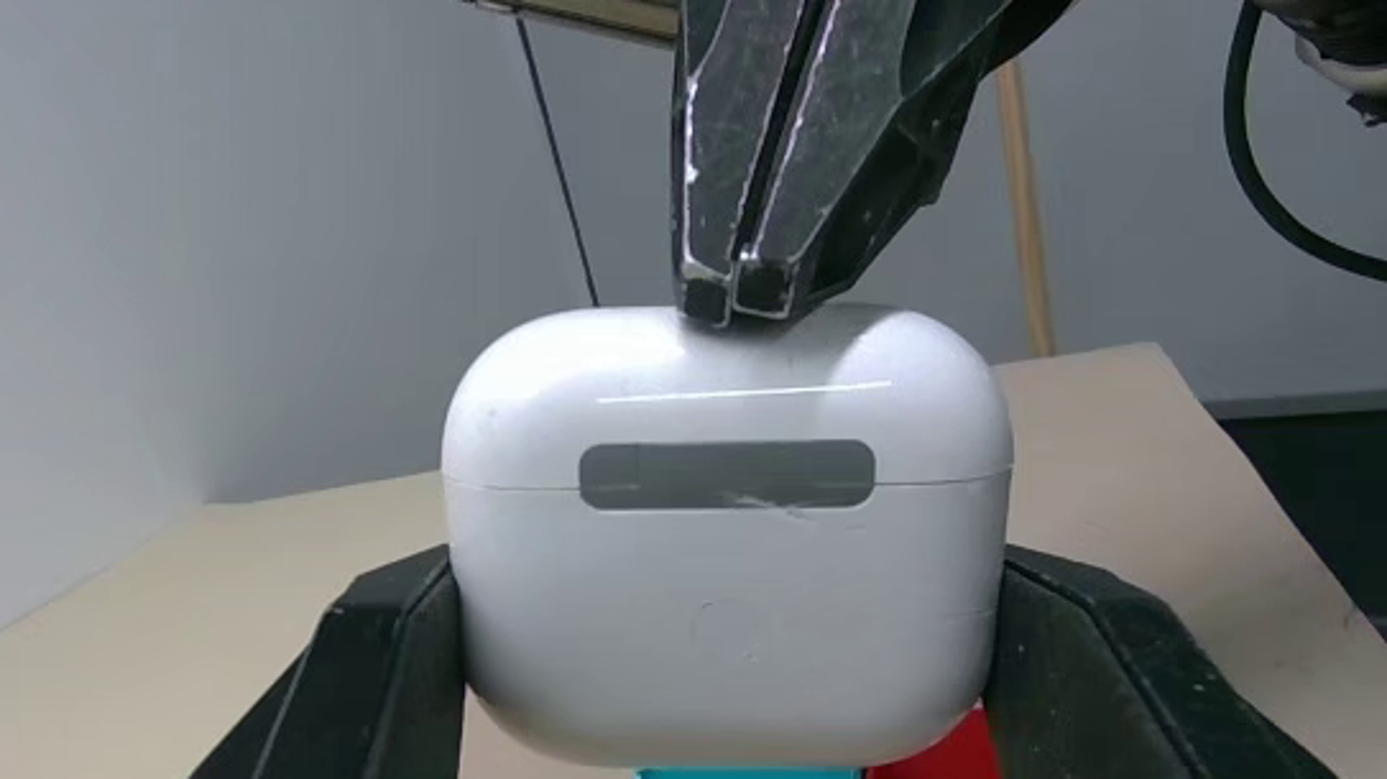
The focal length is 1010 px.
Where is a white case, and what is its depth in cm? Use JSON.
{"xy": [724, 560], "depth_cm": 8.7}
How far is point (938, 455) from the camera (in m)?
0.083
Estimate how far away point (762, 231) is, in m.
0.077
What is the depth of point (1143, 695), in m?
0.069
